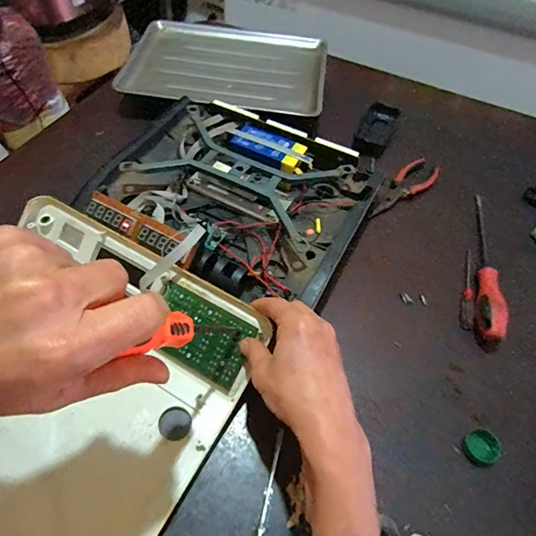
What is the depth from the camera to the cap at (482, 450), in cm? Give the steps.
Opposite edges: (470, 432), (494, 464)
Physical size across the view ≈ 4.0 cm
Apparent size = √((494 - 470)² + (464 - 432)²) = 40 px
Focal length ≈ 400 px
Depth = focal length × physical size / apparent size = 400 × 4.0 / 40 = 40.0 cm
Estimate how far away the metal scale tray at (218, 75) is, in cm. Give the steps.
Opposite edges: (128, 56), (324, 80)
Physical size across the view ≈ 35.1 cm
Apparent size = √((324 - 128)² + (80 - 56)²) = 197 px
Depth = focal length × physical size / apparent size = 400 × 35.1 / 197 = 71.3 cm
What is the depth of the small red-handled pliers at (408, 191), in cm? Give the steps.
Opposite edges: (369, 215), (439, 175)
Physical size across the view ≈ 11.8 cm
Apparent size = √((439 - 369)² + (215 - 175)²) = 81 px
Depth = focal length × physical size / apparent size = 400 × 11.8 / 81 = 58.3 cm
